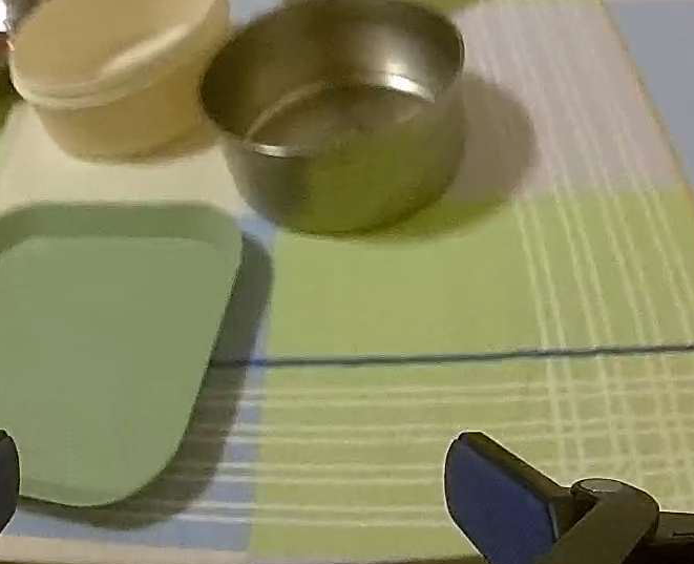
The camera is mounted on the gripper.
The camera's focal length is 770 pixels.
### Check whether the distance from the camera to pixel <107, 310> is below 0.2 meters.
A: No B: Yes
A: No

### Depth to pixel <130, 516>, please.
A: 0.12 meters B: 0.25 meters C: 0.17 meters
B: 0.25 meters

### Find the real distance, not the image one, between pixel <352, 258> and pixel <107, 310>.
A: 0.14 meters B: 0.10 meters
B: 0.10 meters

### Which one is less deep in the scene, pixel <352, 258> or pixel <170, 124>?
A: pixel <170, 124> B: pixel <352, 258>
B: pixel <352, 258>

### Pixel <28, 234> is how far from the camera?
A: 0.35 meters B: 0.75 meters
A: 0.35 meters

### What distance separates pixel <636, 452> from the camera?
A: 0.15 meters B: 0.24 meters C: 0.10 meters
B: 0.24 meters

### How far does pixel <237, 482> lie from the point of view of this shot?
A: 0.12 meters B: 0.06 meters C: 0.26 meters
C: 0.26 meters

